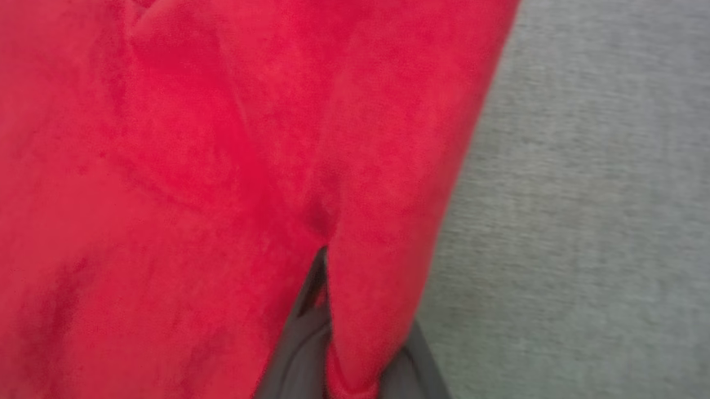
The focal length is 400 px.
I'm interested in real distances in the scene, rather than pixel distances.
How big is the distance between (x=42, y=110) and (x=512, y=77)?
0.18m

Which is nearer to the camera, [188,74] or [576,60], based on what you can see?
[188,74]

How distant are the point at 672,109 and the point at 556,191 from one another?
0.190 ft

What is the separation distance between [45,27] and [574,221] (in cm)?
20.5

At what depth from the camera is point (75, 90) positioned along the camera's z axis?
0.14 metres

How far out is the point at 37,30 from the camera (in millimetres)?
143

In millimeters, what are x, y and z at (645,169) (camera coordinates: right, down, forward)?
(108, -11, 150)

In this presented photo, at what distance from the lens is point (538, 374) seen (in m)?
0.14

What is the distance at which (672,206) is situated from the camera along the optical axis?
146 millimetres

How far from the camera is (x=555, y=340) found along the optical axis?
0.14 m

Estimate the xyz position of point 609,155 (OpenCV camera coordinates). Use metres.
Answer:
(0.095, -0.017, 0.151)

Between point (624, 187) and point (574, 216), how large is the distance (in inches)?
0.88

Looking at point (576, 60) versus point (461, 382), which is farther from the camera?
point (576, 60)

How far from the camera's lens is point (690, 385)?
5.18 inches

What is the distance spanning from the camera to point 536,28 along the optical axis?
16.7 centimetres

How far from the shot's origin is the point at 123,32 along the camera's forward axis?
14.5 cm

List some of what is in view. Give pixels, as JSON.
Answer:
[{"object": "red cloth", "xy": [151, 188]}]
